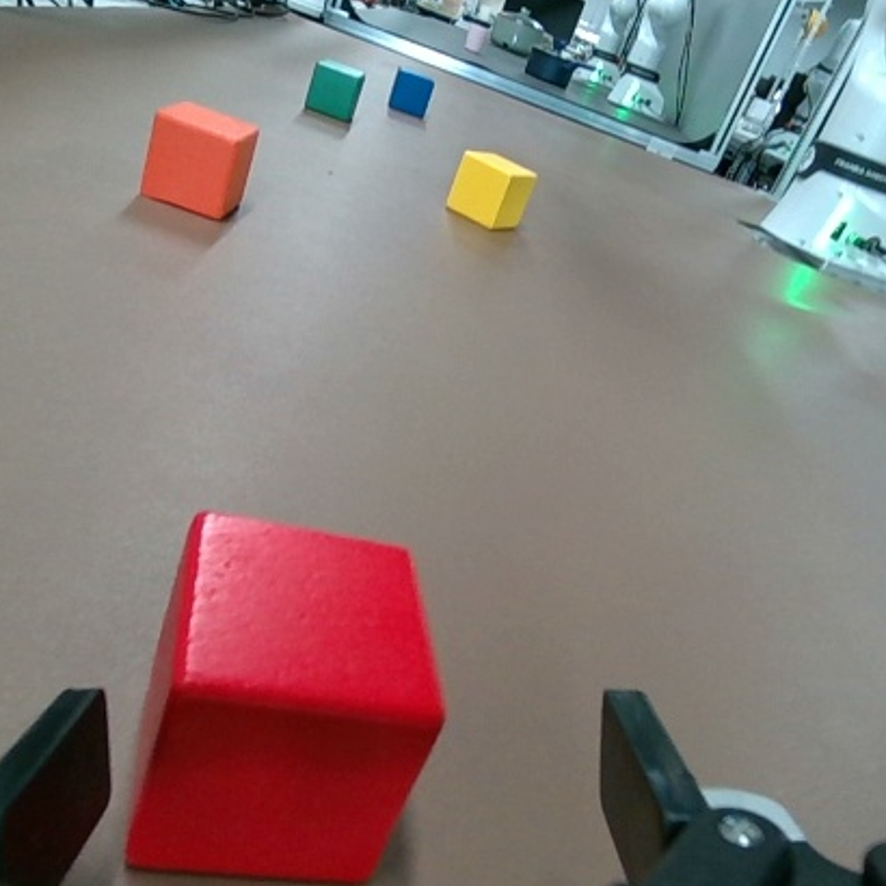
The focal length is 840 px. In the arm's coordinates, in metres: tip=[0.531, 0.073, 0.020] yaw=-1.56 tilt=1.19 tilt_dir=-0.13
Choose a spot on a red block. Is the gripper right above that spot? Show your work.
Red block: pixel (294, 714)
Where the gripper would land: (356, 710)
Error right in the picture: about -0.013 m
Error up in the picture: about -0.015 m
Picture right, in the arm's axes = (cos(yaw), sin(yaw)) = (cos(-1.56), sin(-1.56)) = (0.011, -1.000)
Picture up, in the arm's axes = (-sin(yaw), cos(yaw)) = (1.000, 0.011)
Move = error right * picture right + error up * picture up = -0.013 * (0.011, -1.000) + (-0.015) * (1.000, 0.011) = (-0.015, 0.013) m
New position = tip + move = (0.531, 0.073) + (-0.015, 0.013) = (0.516, 0.086) m
Length of the move = sqrt((-0.015)^2 + 0.013^2) = 0.01985 m
Lined up (within 0.02 m)? 0.01985 < 0.02, so yes
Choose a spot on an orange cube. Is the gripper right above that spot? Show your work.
Orange cube: pixel (197, 148)
Where the gripper would land: (356, 710)
Error right in the picture: about -0.110 m
Error up in the picture: about 0.364 m
Picture right, in the arm's axes = (cos(yaw), sin(yaw)) = (cos(-1.56), sin(-1.56)) = (0.011, -1.000)
Picture up, in the arm's axes = (-sin(yaw), cos(yaw)) = (1.000, 0.011)
Move = error right * picture right + error up * picture up = -0.110 * (0.011, -1.000) + 0.364 * (1.000, 0.011) = (0.363, 0.114) m
New position = tip + move = (0.531, 0.073) + (0.363, 0.114) = (0.894, 0.187) m
Length of the move = sqrt(0.363^2 + 0.114^2) = 0.380 m
Lined up (within 0.02 m)? 0.380 >= 0.02, so no
